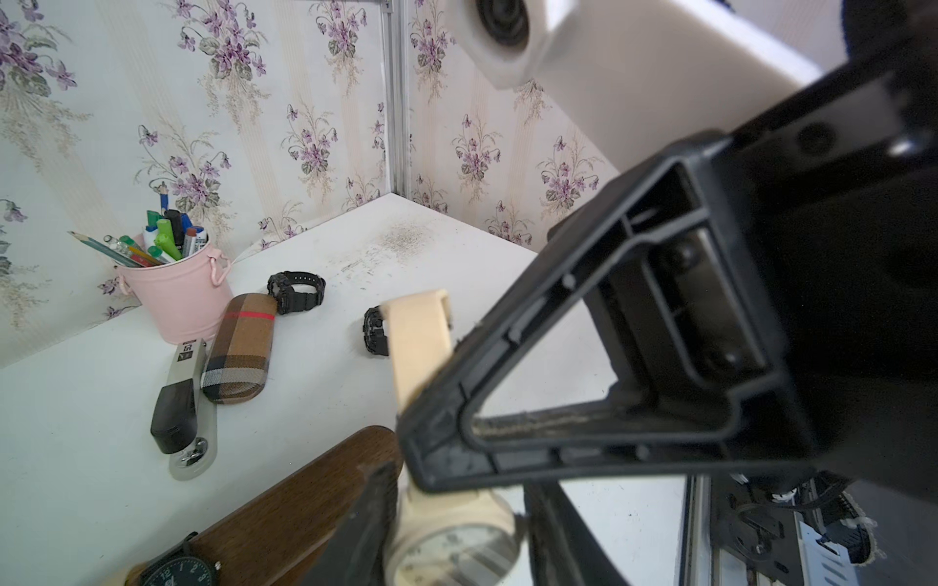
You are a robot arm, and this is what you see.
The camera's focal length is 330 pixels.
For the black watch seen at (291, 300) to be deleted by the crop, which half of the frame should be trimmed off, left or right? left
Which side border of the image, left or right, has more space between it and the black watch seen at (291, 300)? right
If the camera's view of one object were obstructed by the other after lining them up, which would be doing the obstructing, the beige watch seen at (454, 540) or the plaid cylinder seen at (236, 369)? the beige watch
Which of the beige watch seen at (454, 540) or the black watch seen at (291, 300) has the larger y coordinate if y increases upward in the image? the black watch
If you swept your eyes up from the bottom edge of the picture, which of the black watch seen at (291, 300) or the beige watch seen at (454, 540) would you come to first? the beige watch
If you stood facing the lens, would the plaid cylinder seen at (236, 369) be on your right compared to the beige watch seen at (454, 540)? yes
